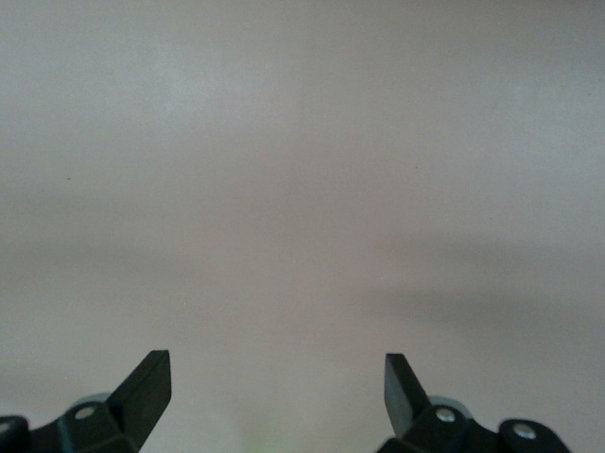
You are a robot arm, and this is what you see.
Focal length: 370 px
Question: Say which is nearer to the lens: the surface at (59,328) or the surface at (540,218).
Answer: The surface at (540,218).

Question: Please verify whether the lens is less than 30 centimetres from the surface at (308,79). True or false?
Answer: False.

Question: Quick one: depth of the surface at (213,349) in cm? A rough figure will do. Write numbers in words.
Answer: Sixty-one centimetres.

